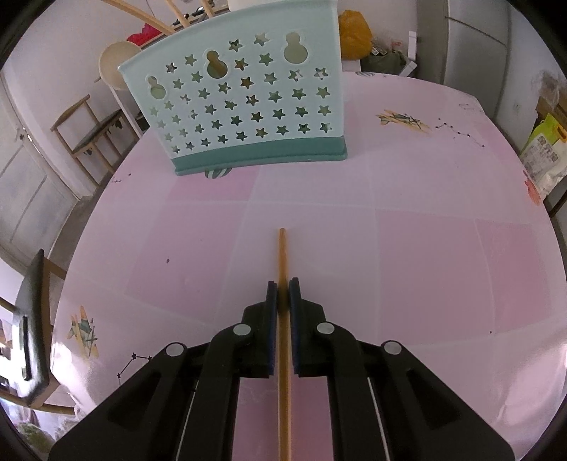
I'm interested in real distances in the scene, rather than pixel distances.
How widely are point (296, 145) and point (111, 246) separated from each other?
217 mm

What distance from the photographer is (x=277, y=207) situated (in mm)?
168

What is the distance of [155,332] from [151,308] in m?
0.02

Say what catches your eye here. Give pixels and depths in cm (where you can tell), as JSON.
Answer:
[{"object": "pink table", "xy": [425, 248], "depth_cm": 12.6}, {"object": "darker wooden chopstick", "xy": [282, 255], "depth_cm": 14.2}, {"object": "wooden chair", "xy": [92, 131]}]

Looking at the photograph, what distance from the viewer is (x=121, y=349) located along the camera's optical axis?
4.77 inches

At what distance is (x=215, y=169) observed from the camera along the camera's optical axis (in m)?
0.21

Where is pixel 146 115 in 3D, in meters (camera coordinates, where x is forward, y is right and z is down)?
(0.154, -0.126, -0.112)

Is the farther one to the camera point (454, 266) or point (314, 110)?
point (314, 110)

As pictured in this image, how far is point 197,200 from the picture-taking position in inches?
7.48

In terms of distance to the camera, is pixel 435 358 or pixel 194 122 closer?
pixel 435 358

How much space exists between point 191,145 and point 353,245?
171mm

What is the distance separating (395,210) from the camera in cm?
14.7

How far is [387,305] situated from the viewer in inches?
4.47

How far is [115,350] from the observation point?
0.12m

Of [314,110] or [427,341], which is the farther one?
[314,110]

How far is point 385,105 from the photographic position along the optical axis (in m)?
0.24

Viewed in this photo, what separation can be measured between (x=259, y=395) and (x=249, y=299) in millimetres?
61

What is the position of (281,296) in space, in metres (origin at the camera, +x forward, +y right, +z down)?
(0.127, 0.001, 0.037)
